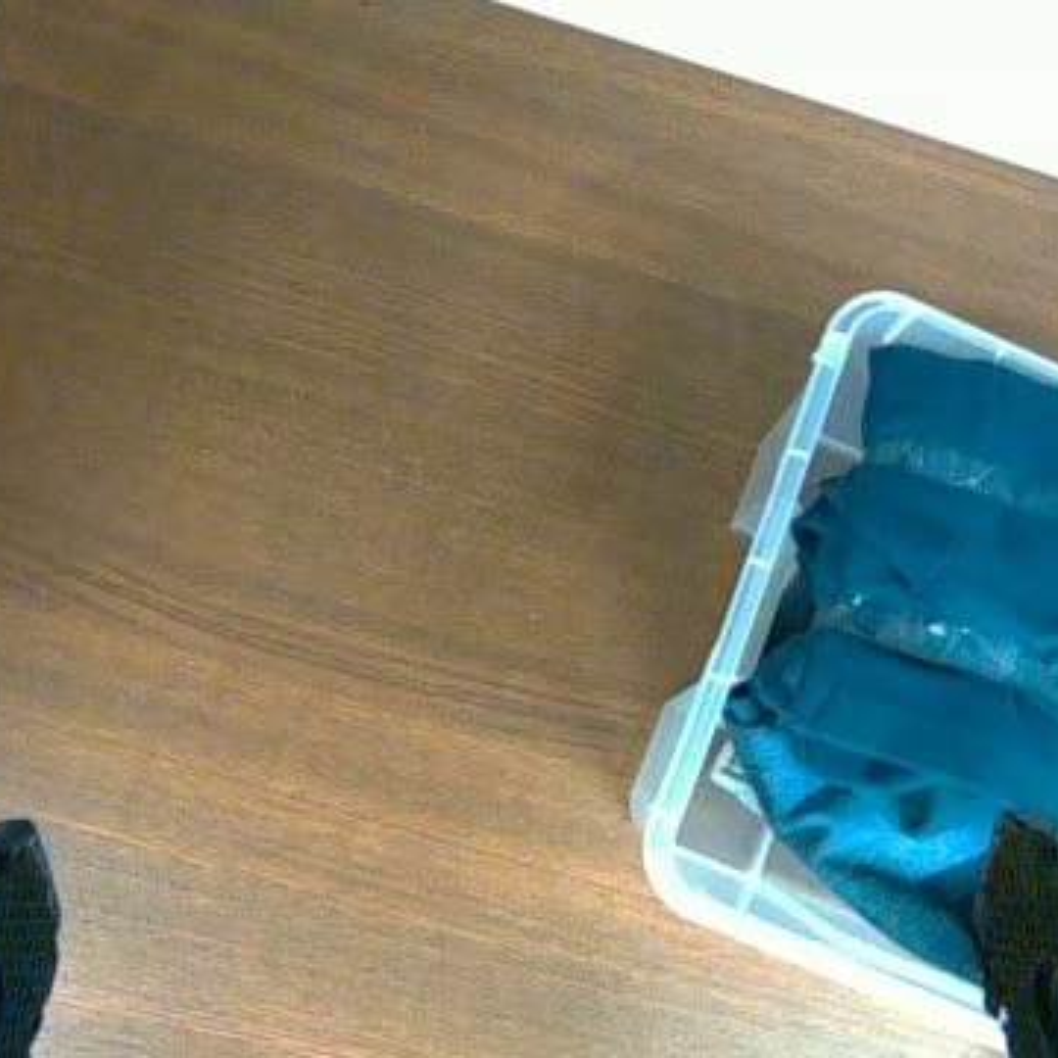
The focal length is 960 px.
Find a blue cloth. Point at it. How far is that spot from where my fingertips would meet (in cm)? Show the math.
Where the fingertips would meet: pixel (519, 869), depth ≈ 9.5 cm
Blue cloth: pixel (918, 715), depth ≈ 37.8 cm
Forward = object depth - fingertip depth = 37.8 - 9.5 = 28.3 cm
Right of the fingertips ≈ 15.5 cm
Down from the fingertips ≈ 3.9 cm
Total distance = √(forward² + right² + down²) = √(28.3² + 15.5² + 3.9²) = 32.5 cm
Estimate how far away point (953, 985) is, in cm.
38.1
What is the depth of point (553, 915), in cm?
48.3
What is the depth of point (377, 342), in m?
0.532
